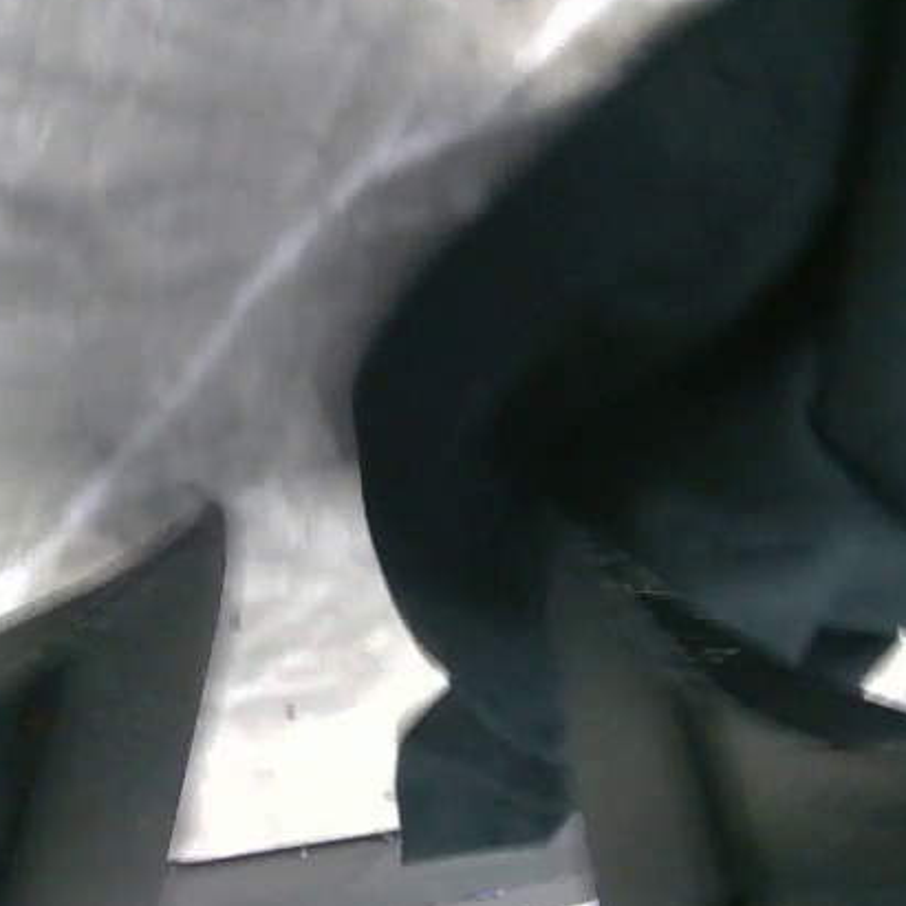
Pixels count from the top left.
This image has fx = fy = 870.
From the fingertips, the distance to the black cloth at 788,327 comes to 72 millimeters.
